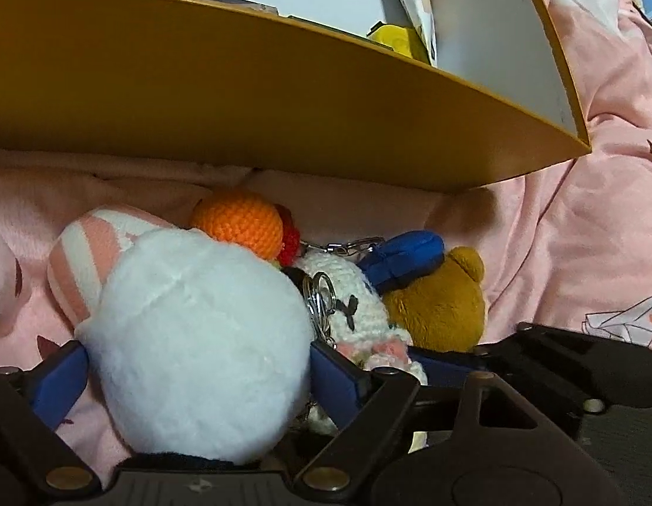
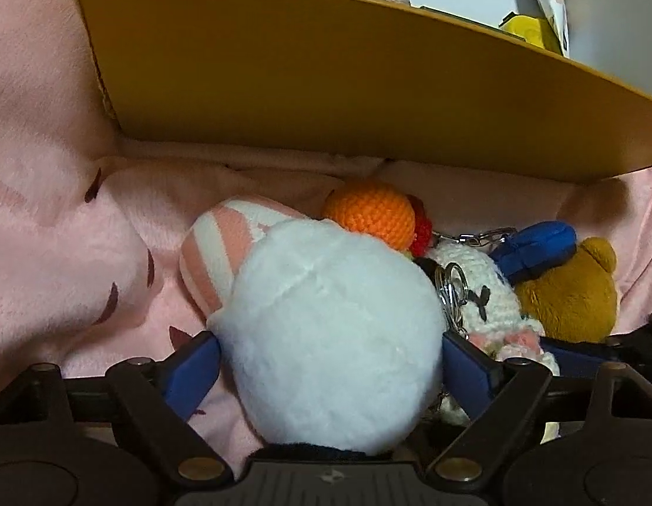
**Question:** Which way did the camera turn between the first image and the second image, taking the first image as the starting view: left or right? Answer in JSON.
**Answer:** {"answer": "left"}

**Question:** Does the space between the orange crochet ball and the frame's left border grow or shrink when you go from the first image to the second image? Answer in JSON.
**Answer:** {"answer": "grow"}

